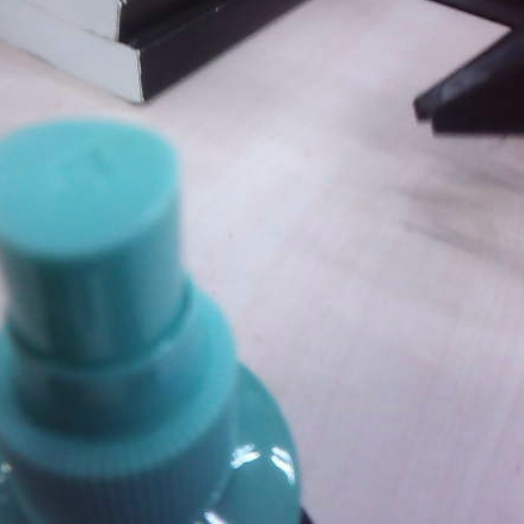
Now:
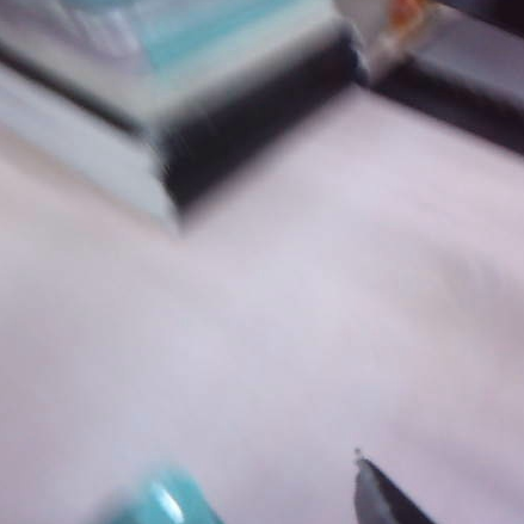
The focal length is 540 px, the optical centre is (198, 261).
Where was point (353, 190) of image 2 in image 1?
[359, 65]
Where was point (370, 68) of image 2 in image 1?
out of view
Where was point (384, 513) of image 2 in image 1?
on the gripper
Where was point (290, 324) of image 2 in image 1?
[301, 206]
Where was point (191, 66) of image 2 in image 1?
out of view
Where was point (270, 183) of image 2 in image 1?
[259, 58]
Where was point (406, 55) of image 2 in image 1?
out of view
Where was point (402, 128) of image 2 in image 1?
[405, 6]
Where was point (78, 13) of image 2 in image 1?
out of view
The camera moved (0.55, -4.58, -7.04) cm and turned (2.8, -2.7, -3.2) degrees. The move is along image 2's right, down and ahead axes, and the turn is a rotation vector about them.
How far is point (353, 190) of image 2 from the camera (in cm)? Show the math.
In image 1: (359, 65)
Lens distortion: small
Corrected for the turn = (359, 65) rotated by (-2.8, 2.7, 3.2) degrees = (394, 101)
Disparity in y = 101 − 190 = -89 px
Pixels from centre = 101 − 261 = -160 px
Depth = (focal length × move down − pixels from centre × move ahead) / disparity = (540 × (-4.58) − (-160) × (-7.04)) / (-89) = (-2473.2 − 1126.4) / (-89) = -3599.6 / (-89) = 40.4 cm
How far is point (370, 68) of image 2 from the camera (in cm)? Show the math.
In image 1: out of view, so can't triangulate
Estimated depth ≈ 55.0 cm
